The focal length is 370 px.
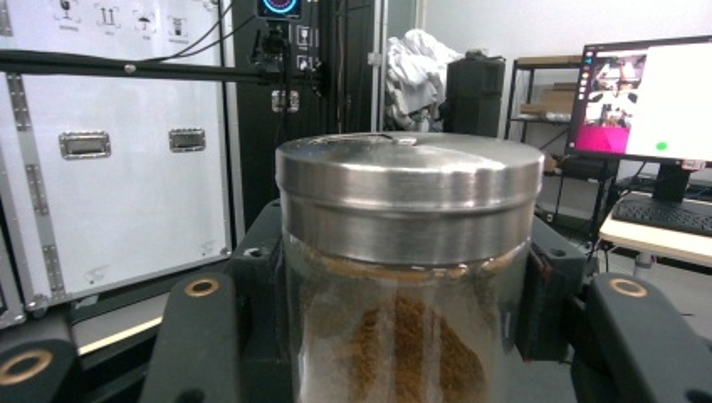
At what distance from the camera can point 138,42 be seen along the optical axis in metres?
1.492

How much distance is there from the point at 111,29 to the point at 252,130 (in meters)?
0.685

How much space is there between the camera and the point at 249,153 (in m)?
1.856

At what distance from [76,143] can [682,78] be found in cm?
208.7

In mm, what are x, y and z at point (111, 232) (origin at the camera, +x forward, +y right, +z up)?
(1582, -1064, -139)

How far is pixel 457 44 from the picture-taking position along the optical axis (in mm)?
3190

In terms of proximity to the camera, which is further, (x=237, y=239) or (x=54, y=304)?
(x=237, y=239)

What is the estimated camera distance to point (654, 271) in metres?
1.292

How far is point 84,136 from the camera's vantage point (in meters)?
1.439

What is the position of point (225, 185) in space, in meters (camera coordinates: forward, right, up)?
(1.832, -0.651, 0.076)

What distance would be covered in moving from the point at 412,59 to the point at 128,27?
1.772 meters

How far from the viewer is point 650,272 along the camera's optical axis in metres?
1.264

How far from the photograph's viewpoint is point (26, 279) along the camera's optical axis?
55.78 inches

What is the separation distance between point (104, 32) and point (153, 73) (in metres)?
0.790

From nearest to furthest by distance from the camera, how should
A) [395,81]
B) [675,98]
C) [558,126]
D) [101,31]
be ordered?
[675,98] < [101,31] < [395,81] < [558,126]

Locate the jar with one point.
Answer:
(410, 277)

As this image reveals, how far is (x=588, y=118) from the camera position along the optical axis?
1.226 meters

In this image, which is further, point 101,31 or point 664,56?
point 101,31
